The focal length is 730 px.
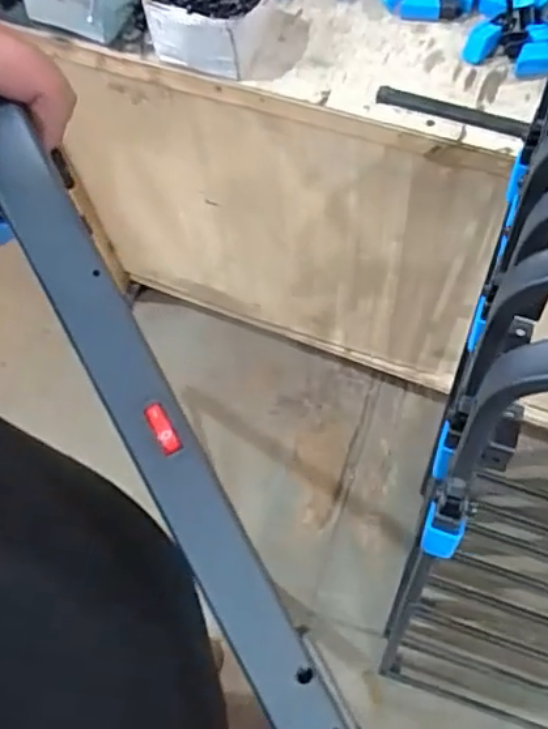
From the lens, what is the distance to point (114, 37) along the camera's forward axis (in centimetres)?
99.7

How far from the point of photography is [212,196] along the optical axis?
123.3 centimetres

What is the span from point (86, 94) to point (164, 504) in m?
0.932

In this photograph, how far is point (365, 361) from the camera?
1479 millimetres

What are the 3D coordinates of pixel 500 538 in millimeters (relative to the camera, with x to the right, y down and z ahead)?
(420, 322, 1337)

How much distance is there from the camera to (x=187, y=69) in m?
0.963

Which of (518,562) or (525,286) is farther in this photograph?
(518,562)

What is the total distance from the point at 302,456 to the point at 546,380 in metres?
1.091

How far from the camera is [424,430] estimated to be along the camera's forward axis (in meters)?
1.451

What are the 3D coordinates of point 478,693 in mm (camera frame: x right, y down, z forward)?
(346, 553, 1236)

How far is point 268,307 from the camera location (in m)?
1.470

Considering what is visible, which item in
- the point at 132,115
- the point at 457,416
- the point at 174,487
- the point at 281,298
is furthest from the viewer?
the point at 281,298

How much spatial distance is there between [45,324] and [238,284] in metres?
0.504

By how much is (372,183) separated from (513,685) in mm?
872

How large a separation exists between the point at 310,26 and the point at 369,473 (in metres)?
0.819

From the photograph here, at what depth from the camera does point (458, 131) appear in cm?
86.0

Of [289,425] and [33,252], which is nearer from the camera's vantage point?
[33,252]

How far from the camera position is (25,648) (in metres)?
0.301

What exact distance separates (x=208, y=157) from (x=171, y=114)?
9.1 cm

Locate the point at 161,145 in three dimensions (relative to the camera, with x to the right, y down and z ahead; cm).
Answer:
(-17.5, -34.7, 116.6)

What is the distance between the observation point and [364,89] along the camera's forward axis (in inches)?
35.60

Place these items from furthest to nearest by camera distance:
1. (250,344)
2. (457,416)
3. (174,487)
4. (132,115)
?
(250,344)
(132,115)
(457,416)
(174,487)
